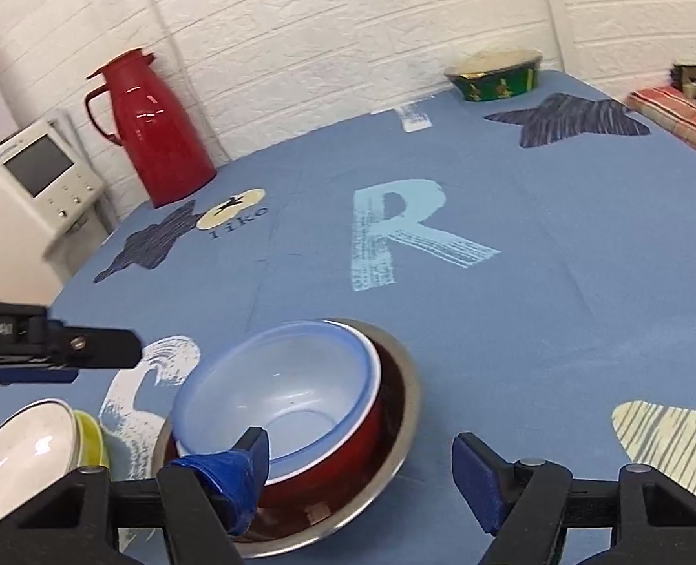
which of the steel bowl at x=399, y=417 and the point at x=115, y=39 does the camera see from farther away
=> Probably the point at x=115, y=39.
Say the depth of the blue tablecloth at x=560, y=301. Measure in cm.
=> Somewhere near 28.3 cm.
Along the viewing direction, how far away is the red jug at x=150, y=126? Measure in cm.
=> That's 77.6 cm.
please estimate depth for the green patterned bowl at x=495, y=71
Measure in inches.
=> Maybe 25.4 in.
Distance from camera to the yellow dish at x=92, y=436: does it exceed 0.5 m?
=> No
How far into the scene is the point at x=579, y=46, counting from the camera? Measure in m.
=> The depth is 0.740 m.
